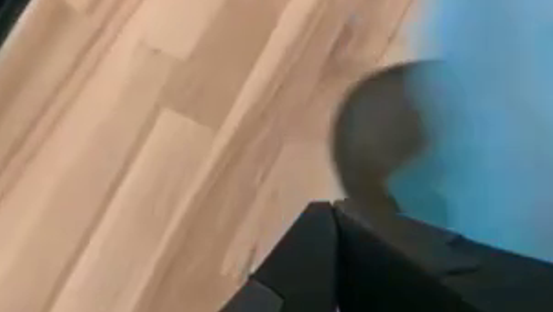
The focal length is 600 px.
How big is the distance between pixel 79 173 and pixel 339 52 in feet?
0.65

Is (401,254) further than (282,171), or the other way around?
(282,171)

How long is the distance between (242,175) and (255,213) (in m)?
0.03

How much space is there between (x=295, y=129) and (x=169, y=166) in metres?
0.09

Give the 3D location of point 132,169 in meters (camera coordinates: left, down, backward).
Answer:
(0.099, 0.009, -0.407)

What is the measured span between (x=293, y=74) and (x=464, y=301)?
0.35 metres

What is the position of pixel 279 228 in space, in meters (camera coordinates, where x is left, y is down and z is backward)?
(-0.002, 0.046, -0.387)

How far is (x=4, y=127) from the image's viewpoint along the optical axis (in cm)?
42.6

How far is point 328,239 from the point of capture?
8.8 cm

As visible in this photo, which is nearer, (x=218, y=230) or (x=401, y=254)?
(x=401, y=254)

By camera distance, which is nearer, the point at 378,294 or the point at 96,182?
the point at 378,294

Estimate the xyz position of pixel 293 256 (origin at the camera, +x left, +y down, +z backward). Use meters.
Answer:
(-0.002, 0.014, -0.083)

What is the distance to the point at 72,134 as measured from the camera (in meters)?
0.42

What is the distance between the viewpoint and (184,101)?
414 millimetres

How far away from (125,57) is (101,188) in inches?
3.78

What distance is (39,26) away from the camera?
1.453 feet

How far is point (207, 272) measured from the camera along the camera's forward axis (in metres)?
0.39

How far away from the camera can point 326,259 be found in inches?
3.23

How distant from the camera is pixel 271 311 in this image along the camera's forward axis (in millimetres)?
68

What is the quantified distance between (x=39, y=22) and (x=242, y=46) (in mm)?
160

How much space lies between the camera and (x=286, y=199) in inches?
15.38
